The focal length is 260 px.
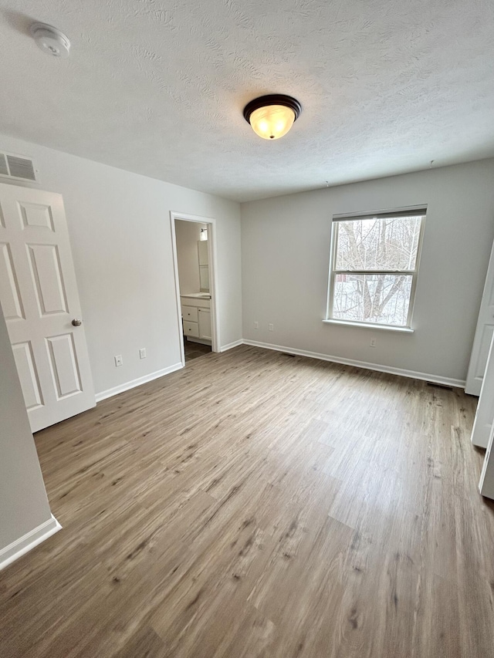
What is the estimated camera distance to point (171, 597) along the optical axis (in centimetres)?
117

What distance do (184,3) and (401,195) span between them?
2993 mm

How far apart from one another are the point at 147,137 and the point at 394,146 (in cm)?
215

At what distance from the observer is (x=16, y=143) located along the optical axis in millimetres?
2090

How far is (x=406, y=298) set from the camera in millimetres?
3318

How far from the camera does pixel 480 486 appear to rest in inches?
66.4

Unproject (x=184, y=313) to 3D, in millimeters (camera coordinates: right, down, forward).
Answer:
(-1213, -301, 5035)

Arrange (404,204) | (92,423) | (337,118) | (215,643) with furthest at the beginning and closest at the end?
(404,204) > (92,423) > (337,118) > (215,643)

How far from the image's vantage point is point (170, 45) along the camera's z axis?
123cm

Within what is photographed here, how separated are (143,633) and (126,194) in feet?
11.2

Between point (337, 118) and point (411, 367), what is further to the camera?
point (411, 367)

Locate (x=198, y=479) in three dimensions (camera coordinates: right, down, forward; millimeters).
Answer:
(-339, 1058, 1813)

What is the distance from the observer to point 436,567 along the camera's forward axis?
1.27 meters

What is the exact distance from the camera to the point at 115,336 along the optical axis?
2988 millimetres

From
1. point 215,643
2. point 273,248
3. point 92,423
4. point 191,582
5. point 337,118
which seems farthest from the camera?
point 273,248

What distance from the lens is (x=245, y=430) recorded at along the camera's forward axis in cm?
235

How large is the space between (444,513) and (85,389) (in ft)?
10.2

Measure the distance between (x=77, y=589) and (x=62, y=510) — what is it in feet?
1.75

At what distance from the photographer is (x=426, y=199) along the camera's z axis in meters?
2.98

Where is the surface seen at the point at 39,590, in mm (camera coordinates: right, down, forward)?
(-962, 1215, 1197)

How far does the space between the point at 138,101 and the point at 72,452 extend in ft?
8.48

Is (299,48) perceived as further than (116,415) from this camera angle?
No
